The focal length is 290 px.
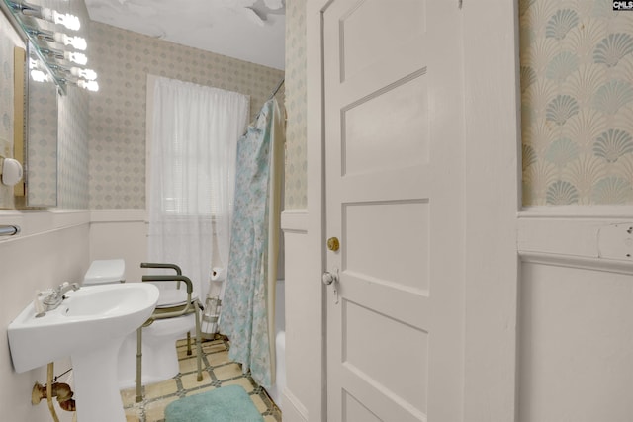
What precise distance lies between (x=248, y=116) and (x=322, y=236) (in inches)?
83.0

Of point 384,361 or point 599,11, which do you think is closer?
point 599,11

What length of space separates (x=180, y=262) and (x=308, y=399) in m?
1.78

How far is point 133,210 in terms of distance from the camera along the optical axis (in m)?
2.52

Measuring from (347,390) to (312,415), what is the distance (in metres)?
0.34

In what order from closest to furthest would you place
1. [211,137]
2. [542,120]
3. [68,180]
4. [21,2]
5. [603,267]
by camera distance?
[603,267]
[542,120]
[21,2]
[68,180]
[211,137]

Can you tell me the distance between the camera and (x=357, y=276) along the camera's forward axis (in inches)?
44.6

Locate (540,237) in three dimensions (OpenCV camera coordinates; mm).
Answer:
(461, 55, 599)

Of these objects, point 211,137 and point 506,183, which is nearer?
point 506,183

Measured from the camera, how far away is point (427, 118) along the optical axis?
2.84 feet

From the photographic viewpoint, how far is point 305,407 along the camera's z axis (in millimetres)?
1435

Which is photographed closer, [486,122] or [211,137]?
[486,122]

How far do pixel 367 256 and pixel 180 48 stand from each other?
9.04ft

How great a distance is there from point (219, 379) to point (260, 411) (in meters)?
0.47

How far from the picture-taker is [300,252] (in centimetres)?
150

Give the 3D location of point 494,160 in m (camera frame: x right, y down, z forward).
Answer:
(0.41, -0.12, 0.68)

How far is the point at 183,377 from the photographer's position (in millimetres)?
2084

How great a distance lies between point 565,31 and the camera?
0.58 m

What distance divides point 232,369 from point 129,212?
156cm

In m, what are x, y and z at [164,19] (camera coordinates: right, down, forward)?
(-1.24, -1.57, 2.38)

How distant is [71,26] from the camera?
122cm

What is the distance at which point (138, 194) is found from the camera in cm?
256

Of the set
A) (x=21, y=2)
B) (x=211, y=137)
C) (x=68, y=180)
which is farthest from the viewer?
(x=211, y=137)
